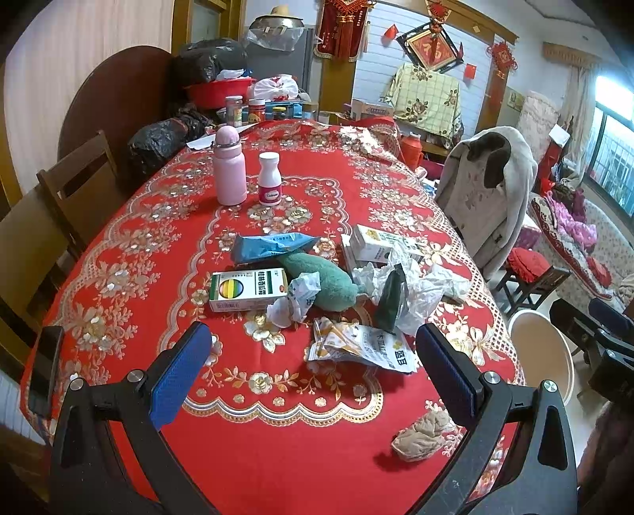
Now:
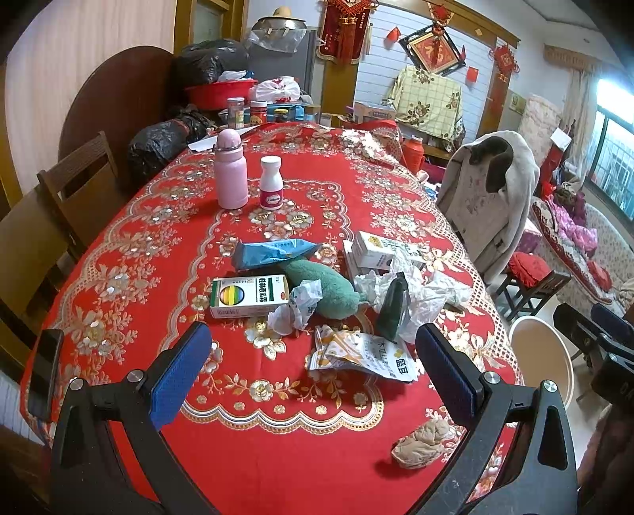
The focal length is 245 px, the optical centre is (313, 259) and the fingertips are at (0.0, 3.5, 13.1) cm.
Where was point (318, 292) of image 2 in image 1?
[317, 284]
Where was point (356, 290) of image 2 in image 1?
[354, 282]
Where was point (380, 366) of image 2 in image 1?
[379, 357]
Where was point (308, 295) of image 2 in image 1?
[306, 287]
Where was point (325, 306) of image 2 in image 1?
[324, 298]
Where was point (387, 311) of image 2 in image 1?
[385, 303]
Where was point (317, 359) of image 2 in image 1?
[316, 349]
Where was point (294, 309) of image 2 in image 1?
[293, 301]
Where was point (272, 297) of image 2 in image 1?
[271, 290]
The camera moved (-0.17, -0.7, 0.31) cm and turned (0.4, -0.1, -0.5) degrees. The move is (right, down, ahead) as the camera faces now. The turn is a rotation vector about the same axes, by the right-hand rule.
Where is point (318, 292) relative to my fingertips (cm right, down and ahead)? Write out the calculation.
In image 1: (317, 284)
Lens distortion: small
With the camera's turn undone = (317, 284) rotated by (-0.4, 0.1, 0.5) degrees = (317, 286)
Shift in y = 286 − 292 = -6 px, too small to triangulate
Depth by eye ≈ 29.4 cm
Right of the camera = (x − centre x) × depth ÷ focal length = (318 − 313) × 29.4 ÷ 245 = 0.6 cm
Down from the camera = (y − centre y) × depth ÷ focal length = (292 − 259) × 29.4 ÷ 245 = 4.0 cm
From the fingertips = (right, down, depth) − fingertips = (0.6, 4.0, 29.4) − (0.0, 3.5, 13.1) = (0.6, 0.5, 16.3) cm
If I closed now, would that point be between the fingertips? no
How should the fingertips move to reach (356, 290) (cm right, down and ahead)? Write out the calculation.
In image 1: (354, 282)
Lens distortion: small
With the camera's turn undone = (354, 282) rotated by (-0.4, 0.1, 0.5) degrees = (354, 284)
Shift in y = 284 − 290 = -6 px, too small to triangulate
Depth by eye ≈ 32.4 cm
Right of the camera = (x − centre x) × depth ÷ focal length = (356 − 313) × 32.4 ÷ 245 = 5.7 cm
Down from the camera = (y − centre y) × depth ÷ focal length = (290 − 259) × 32.4 ÷ 245 = 4.1 cm
From the fingertips = (right, down, depth) − fingertips = (5.7, 4.1, 32.4) − (0.0, 3.5, 13.1) = (5.7, 0.6, 19.3) cm
If I closed now, would that point be between the fingertips? no
